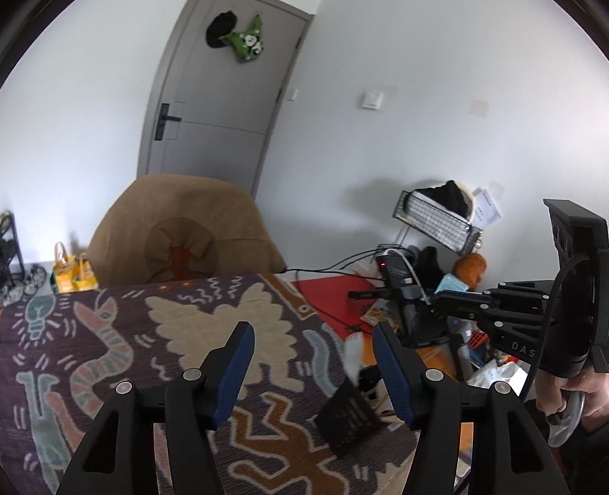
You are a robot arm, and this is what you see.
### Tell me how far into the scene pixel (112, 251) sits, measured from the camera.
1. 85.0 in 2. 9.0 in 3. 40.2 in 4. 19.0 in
4.

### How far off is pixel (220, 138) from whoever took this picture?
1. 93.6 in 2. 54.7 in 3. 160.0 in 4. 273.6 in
2.

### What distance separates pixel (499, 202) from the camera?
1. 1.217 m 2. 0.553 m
2.

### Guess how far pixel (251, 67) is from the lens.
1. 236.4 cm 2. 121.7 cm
2.

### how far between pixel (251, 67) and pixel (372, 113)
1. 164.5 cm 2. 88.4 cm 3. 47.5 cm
2.

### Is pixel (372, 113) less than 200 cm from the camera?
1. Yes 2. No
1.

